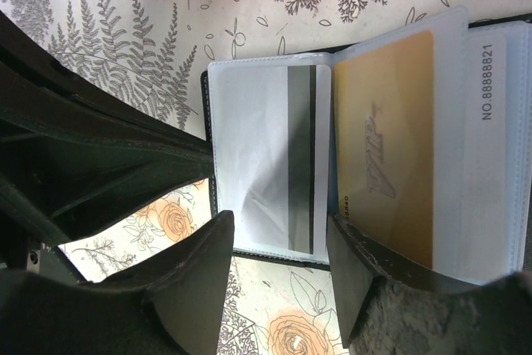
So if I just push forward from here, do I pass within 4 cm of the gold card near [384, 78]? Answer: No
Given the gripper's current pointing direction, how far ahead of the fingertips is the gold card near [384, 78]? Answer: Approx. 2.3 cm
